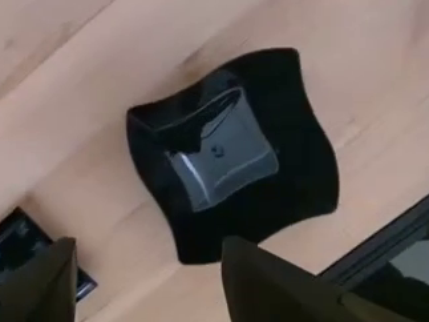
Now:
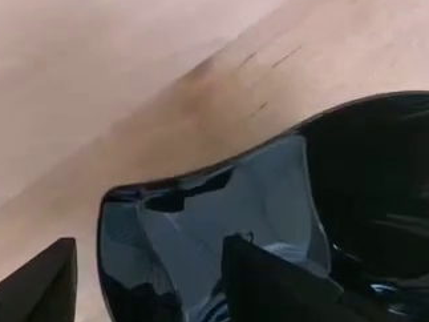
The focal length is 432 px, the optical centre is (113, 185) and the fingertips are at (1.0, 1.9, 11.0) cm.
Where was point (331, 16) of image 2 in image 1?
[265, 19]
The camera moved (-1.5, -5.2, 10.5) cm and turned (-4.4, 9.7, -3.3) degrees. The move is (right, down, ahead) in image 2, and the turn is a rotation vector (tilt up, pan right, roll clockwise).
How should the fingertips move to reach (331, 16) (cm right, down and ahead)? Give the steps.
Match in image 1: (265, 19)
Lens distortion: small
With the camera's turn undone = (265, 19) rotated by (4.4, -9.7, 3.3) degrees = (200, -5)
Disparity in x = 200 - 331 = -131 px
Pixels from centre = 200 - 113 = 87 px
Depth = (focal length * move right - pixels from centre * move ahead) / disparity = (432 * (-1.5) - 87 * 10.5) / (-131) = (-648 - 913.5) / (-131) = -1561.5 / (-131) = 11.9 cm
Right of the camera = (x - centre x) * depth / focal length = (331 - 113) * 11.9 / 432 = 6.0 cm
Down from the camera = (y - centre y) * depth / focal length = (16 - 185) * 11.9 / 432 = -4.7 cm
From the fingertips = (right, down, depth) - fingertips = (6.0, -4.7, 11.9) - (1.0, 1.9, 11.0) = (5.0, -6.6, 0.9) cm
Would the fingertips close on that exact spot? no
